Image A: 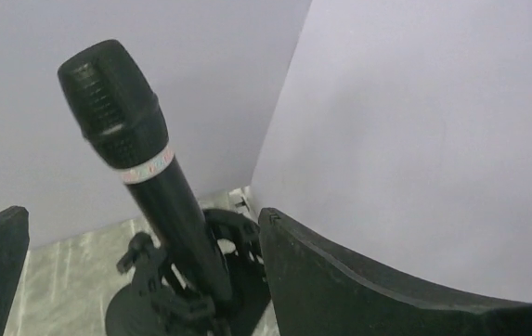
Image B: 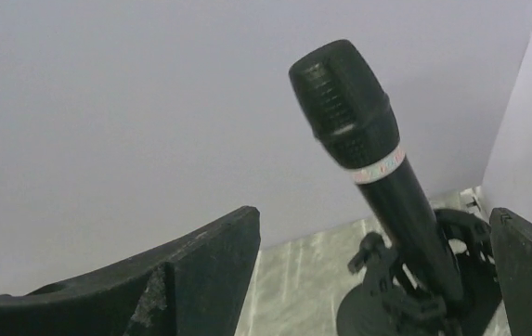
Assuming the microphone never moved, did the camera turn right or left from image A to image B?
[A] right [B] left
[B]
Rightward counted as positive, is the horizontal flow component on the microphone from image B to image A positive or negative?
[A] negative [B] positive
[A]
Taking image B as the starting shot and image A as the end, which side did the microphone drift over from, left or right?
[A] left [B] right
[B]
